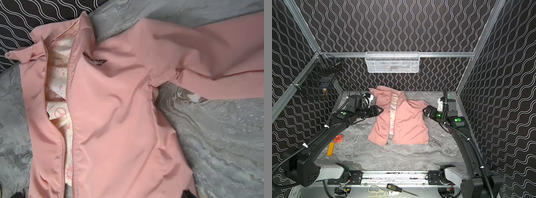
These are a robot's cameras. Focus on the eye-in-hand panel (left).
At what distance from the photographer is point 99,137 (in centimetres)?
35.4

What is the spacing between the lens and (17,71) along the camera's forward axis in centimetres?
62.1

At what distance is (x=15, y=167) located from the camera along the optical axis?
19.05 inches

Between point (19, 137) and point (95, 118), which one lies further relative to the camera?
point (19, 137)

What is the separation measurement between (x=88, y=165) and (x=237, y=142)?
0.289 metres

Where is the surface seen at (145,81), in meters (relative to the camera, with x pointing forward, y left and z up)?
(0.315, -0.022, 0.029)

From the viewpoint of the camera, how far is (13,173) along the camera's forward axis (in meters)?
0.481

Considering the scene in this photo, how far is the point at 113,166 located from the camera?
13.18 inches

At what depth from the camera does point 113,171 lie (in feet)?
1.096

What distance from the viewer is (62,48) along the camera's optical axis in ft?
1.466

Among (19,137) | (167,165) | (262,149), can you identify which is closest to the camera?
(262,149)

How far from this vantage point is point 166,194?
0.294 meters

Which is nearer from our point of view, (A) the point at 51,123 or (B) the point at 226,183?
(B) the point at 226,183

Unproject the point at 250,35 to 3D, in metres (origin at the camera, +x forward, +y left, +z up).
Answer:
(0.305, -0.187, 0.094)

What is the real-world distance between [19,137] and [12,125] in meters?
0.081

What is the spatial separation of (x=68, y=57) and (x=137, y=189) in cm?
36.0

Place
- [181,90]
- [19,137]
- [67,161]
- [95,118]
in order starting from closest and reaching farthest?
[181,90], [95,118], [67,161], [19,137]

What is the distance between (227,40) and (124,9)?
261mm

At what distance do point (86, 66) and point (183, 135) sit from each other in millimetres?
239

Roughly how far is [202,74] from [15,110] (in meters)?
0.651

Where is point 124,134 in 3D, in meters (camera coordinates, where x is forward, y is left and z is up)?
(0.330, 0.018, -0.071)

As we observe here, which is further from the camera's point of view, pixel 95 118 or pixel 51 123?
pixel 51 123

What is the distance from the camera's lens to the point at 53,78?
417 millimetres
